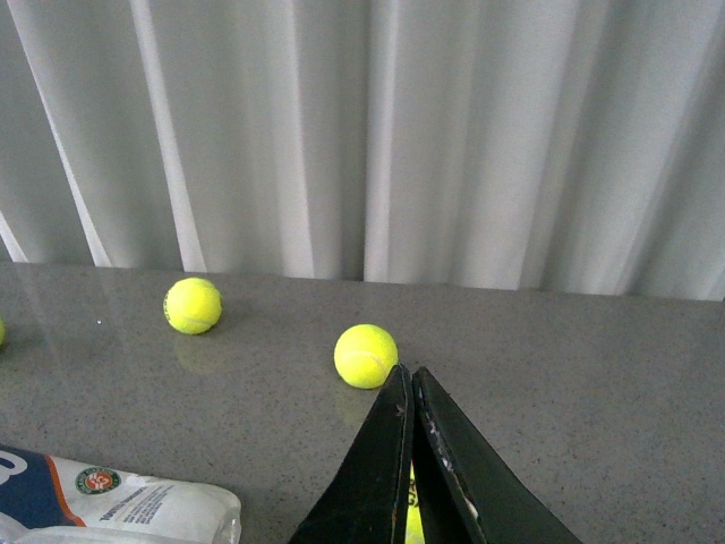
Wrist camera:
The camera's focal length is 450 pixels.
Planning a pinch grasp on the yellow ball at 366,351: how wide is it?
6.5 cm.
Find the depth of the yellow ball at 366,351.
45.8 cm.
